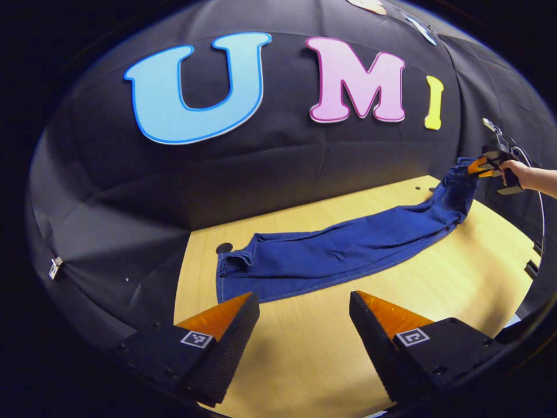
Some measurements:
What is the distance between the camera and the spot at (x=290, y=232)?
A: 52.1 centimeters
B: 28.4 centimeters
A

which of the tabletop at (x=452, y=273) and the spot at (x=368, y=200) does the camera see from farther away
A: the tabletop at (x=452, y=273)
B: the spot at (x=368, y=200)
B

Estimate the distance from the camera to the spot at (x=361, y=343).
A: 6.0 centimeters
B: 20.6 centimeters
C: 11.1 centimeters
B

